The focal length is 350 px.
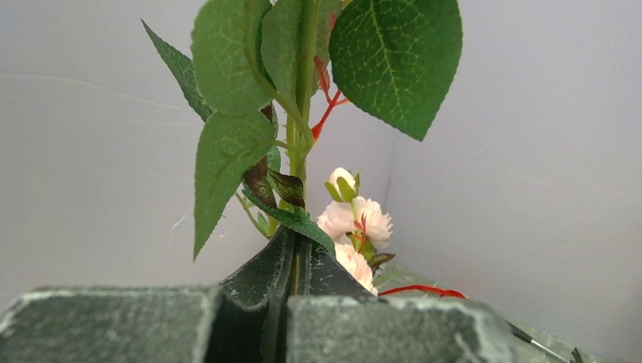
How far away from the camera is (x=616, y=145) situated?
0.483 metres

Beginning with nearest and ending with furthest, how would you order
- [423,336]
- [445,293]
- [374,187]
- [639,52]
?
[423,336], [639,52], [374,187], [445,293]

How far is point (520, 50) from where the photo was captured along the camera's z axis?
49.1 cm

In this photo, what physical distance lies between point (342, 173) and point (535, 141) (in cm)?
38.3

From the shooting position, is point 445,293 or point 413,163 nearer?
point 413,163

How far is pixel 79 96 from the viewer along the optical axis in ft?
0.616

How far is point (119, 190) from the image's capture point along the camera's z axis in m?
0.223

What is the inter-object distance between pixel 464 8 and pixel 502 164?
0.249 m

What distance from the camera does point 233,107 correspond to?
90 mm

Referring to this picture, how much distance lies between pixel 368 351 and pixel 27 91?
0.688 feet

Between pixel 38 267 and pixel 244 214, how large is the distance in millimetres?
164

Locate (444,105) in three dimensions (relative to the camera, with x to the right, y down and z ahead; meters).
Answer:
(0.203, -0.124, 0.584)

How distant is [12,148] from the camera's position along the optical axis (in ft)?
0.560

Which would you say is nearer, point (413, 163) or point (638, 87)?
point (638, 87)

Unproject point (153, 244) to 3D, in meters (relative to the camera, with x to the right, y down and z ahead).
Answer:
(-0.122, 0.046, 0.255)

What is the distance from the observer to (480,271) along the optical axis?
705mm

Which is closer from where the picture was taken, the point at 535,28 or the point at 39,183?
the point at 39,183

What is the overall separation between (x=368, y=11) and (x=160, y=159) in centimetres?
20.0

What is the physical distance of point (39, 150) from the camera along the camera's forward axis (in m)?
0.180

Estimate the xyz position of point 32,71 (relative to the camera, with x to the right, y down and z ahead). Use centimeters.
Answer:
(-13.9, -5.3, 16.8)

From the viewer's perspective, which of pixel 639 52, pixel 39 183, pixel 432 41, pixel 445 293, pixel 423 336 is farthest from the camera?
pixel 445 293

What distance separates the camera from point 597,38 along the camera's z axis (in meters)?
0.443

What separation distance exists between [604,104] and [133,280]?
1.914 feet
